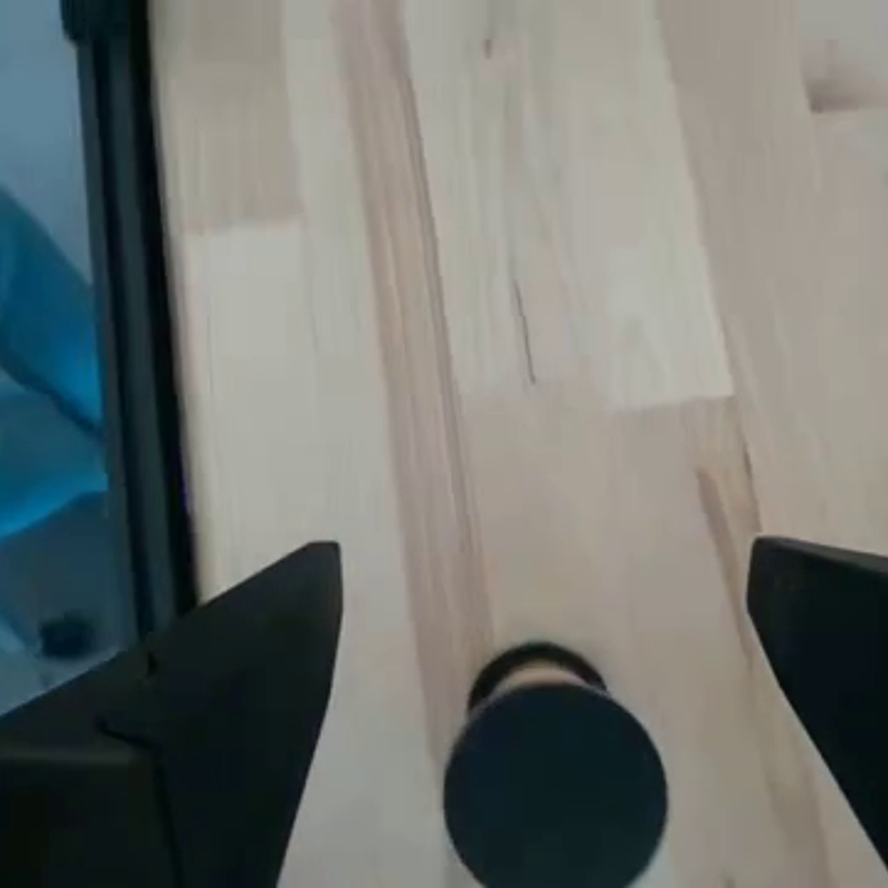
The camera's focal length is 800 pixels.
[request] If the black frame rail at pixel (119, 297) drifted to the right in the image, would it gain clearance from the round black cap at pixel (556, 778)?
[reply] No
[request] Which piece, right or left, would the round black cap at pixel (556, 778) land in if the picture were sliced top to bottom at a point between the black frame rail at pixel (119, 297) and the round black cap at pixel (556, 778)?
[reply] Right
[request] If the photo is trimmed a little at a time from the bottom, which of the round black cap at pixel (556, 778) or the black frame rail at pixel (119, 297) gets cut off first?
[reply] The round black cap
